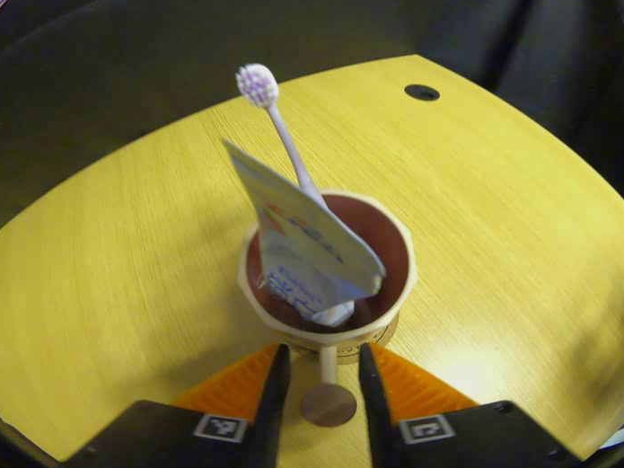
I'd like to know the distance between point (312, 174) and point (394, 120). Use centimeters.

About 14.5cm.

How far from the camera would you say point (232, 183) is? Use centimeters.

About 29.2cm.

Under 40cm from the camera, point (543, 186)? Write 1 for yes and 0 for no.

1

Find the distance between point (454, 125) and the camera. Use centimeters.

About 32.1cm.

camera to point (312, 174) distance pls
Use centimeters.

About 29.1cm.

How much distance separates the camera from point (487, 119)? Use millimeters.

About 327mm.

